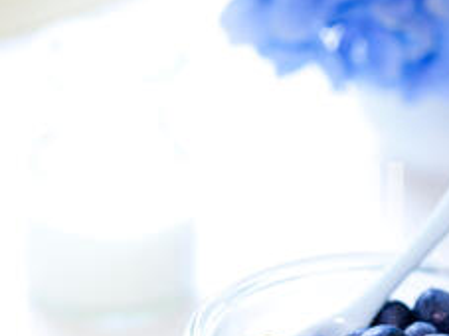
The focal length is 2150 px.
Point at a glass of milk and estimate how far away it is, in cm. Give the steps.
Position in the image: (109, 212)
Endpoints: (109, 85), (111, 317)
Size in the image = √((111 − 109)² + (317 − 85)²) = 232 px
True size ≈ 8.0 cm
Depth = focal length × true size / size in the image = 2150 × 8.0 / 232 = 74.1 cm
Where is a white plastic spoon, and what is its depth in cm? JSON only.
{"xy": [422, 242], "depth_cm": 62.4}
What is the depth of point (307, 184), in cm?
83.6
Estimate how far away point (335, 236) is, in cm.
79.3
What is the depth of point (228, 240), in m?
0.794
